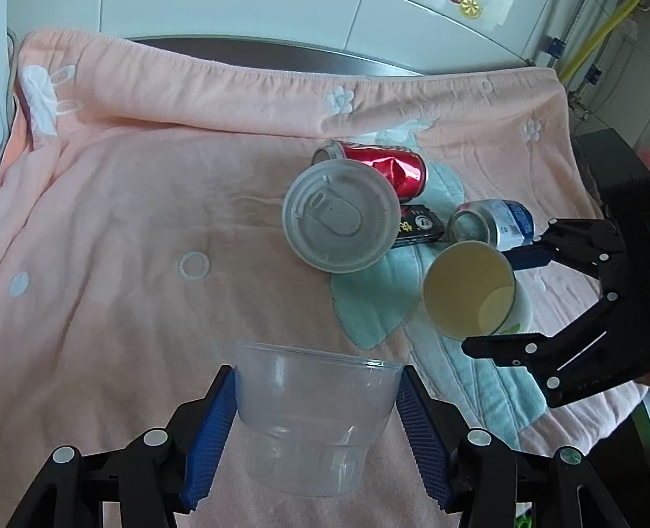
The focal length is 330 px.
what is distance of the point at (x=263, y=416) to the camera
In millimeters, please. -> 94
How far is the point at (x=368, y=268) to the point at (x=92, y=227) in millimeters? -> 242
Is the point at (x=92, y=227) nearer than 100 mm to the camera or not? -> No
